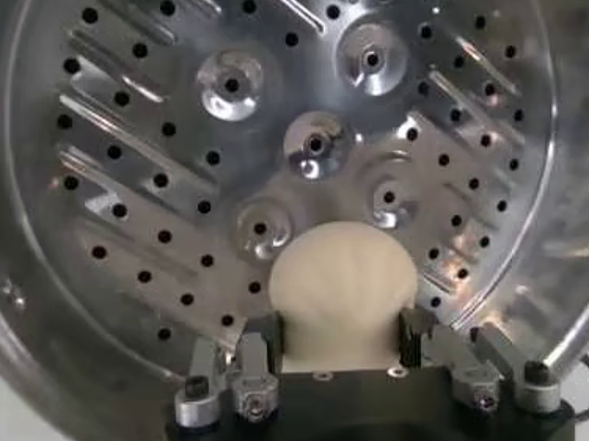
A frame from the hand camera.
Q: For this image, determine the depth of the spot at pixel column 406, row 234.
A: 0.284 m.
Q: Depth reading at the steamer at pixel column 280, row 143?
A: 0.257 m.
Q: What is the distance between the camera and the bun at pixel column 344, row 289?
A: 0.222 m.
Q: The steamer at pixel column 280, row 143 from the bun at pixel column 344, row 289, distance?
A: 0.081 m.
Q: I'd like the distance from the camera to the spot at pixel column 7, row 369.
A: 0.188 m.
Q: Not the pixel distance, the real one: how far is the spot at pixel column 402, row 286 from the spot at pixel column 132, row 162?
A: 0.135 m.
